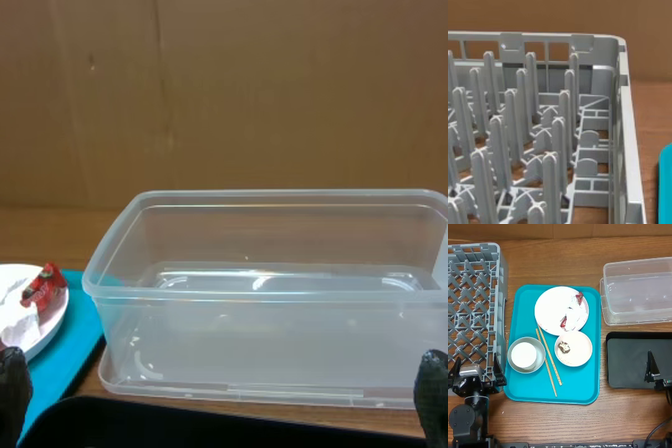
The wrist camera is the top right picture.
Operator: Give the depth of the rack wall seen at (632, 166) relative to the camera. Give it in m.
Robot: roughly 0.227 m
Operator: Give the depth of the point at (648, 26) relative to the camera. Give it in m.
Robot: roughly 0.560 m
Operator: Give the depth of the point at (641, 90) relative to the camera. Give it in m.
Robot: roughly 0.574 m
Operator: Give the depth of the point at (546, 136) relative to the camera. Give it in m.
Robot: roughly 0.400 m
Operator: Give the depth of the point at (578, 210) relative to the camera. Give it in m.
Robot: roughly 0.339 m
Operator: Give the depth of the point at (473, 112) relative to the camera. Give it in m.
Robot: roughly 0.460 m
